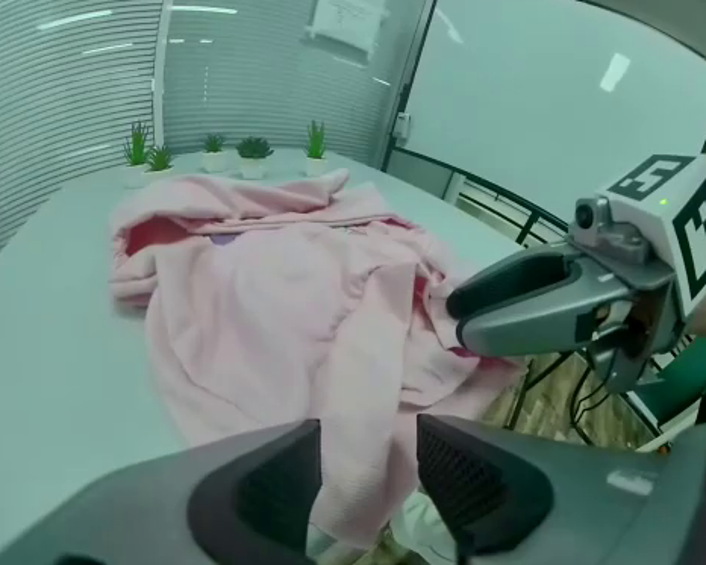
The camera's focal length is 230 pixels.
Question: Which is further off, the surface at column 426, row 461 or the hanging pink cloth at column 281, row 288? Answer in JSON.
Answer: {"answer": "hanging pink cloth at column 281, row 288"}

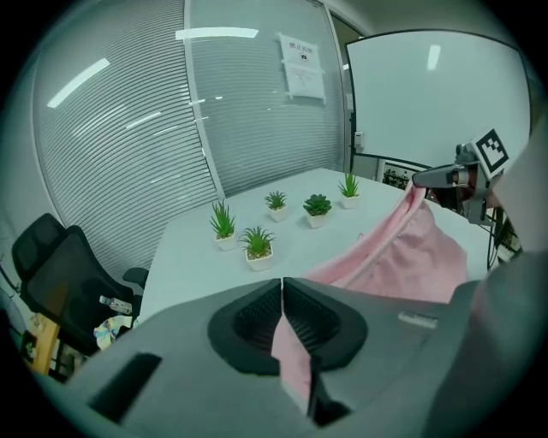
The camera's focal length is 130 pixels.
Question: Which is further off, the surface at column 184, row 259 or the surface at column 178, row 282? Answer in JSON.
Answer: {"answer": "surface at column 184, row 259"}

